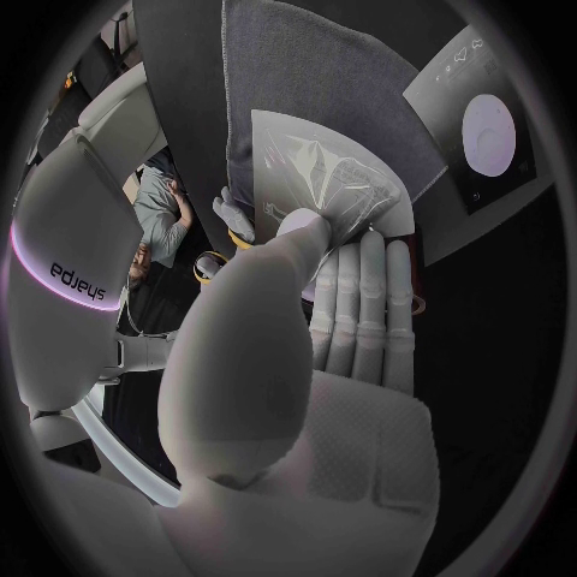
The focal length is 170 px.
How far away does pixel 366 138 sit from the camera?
0.506 ft

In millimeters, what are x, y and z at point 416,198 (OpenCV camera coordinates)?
(184, -104, 181)

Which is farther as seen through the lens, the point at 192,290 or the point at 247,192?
the point at 192,290

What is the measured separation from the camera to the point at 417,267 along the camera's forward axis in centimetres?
19.1

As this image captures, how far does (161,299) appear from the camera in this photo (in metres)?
1.09

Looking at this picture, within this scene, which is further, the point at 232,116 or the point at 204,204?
the point at 204,204

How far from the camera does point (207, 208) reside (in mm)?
403

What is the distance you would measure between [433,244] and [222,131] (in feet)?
1.29

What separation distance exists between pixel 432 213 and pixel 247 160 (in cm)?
30.8

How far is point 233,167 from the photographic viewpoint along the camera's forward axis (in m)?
0.26

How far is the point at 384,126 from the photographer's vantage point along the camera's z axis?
13.3cm

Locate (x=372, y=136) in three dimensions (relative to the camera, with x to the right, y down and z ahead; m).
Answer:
(0.098, -0.146, 0.148)

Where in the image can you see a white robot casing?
(66, 204)

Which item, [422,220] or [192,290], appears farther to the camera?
[192,290]

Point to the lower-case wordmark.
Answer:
(83,283)

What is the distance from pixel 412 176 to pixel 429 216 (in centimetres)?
7.1

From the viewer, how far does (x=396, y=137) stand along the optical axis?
13.5cm

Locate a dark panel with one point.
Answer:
[452,170]

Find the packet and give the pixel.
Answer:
(326, 180)

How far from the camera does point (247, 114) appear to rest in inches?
6.84

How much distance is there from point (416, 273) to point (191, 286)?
1.27 m
